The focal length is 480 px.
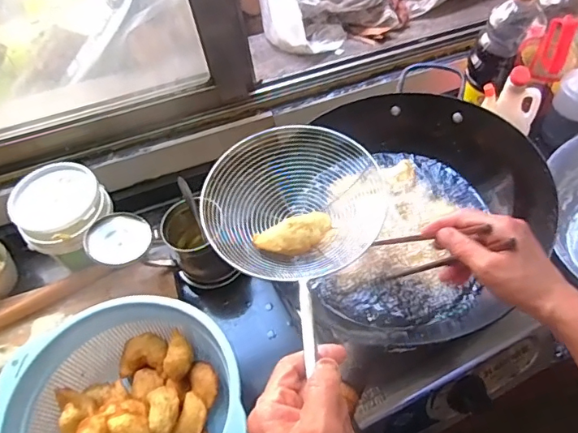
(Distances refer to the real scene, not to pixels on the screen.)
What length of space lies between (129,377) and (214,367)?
0.415 ft

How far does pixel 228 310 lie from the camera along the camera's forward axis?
30.59 inches

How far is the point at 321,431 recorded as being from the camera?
0.916ft

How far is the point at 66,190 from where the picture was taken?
76.4cm

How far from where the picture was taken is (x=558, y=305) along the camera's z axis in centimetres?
37.7

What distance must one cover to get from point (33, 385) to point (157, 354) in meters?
0.143

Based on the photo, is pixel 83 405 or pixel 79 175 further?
pixel 79 175

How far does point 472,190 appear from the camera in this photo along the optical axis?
639 millimetres

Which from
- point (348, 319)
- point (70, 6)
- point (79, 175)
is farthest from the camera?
point (70, 6)

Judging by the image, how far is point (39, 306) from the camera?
77.9 cm

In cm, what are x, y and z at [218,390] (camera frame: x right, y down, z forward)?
(-9.0, 23.1, 63.7)

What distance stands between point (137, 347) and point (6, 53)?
81.9cm

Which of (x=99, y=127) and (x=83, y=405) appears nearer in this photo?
(x=83, y=405)

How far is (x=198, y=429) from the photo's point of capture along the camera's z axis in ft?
1.968

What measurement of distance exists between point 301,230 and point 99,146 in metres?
0.527

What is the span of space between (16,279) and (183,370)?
36.8 centimetres

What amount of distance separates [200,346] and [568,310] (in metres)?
0.458

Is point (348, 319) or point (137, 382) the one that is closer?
point (348, 319)

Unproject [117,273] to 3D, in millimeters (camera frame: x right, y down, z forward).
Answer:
(-270, 94, 800)

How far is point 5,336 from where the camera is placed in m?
0.748

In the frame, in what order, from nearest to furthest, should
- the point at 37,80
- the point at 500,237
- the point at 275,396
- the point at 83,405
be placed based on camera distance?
the point at 275,396 < the point at 500,237 < the point at 83,405 < the point at 37,80

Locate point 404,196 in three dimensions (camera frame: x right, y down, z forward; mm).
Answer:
(162, -27, 650)

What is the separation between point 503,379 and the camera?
621 mm
